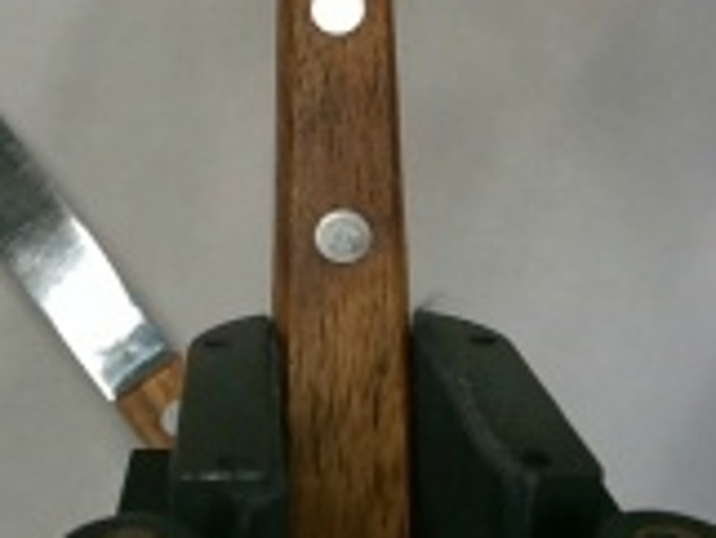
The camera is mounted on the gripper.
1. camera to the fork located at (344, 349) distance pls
8.7 centimeters.
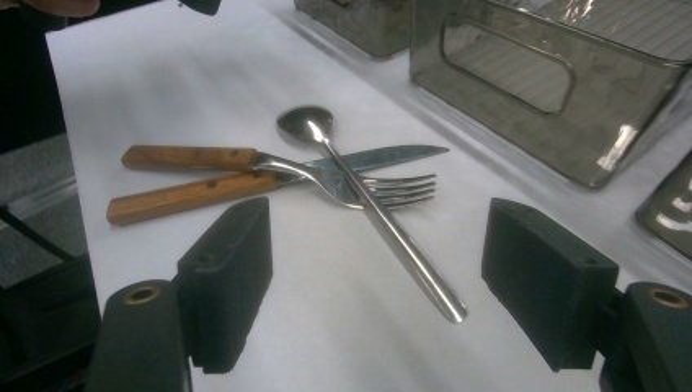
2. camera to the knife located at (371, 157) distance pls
22.0 centimeters.
